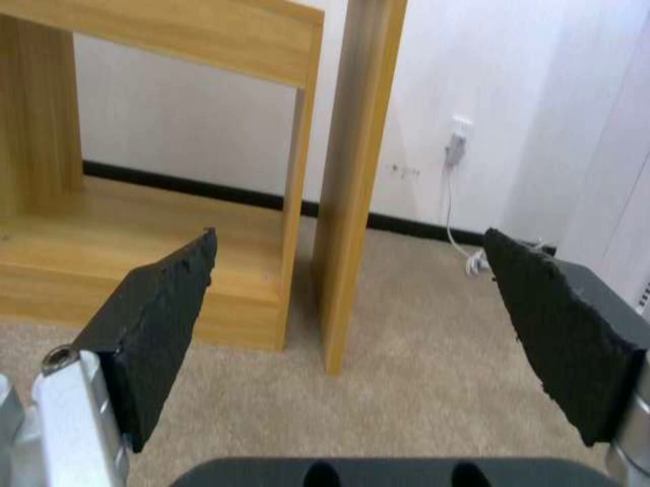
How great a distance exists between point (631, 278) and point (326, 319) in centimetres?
80.6

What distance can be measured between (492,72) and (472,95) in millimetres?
87

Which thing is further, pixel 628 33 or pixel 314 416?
pixel 628 33

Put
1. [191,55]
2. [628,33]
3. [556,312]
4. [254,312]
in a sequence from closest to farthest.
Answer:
1. [556,312]
2. [191,55]
3. [254,312]
4. [628,33]

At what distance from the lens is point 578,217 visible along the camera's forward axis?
100.3 cm

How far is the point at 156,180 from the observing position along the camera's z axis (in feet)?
3.841

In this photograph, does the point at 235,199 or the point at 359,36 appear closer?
the point at 359,36

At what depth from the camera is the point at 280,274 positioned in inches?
28.60

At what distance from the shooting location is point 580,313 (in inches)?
3.25

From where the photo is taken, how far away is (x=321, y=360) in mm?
699

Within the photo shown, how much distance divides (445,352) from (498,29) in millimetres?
901

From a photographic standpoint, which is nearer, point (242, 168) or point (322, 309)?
point (322, 309)

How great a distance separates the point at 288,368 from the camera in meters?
0.667

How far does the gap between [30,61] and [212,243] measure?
854 mm

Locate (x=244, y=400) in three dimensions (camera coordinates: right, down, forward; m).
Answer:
(-0.146, 0.210, 0.586)

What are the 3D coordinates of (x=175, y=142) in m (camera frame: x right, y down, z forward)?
(-0.527, -0.264, 1.146)

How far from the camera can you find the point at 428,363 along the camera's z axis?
767 mm

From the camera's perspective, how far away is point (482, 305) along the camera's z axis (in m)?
1.043

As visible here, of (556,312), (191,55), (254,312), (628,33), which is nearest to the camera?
(556,312)

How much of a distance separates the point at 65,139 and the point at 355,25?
0.740m

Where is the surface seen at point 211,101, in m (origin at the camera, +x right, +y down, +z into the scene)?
(-0.390, -0.362, 1.120)

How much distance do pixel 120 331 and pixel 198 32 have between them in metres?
0.521

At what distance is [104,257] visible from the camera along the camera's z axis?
64.6 cm
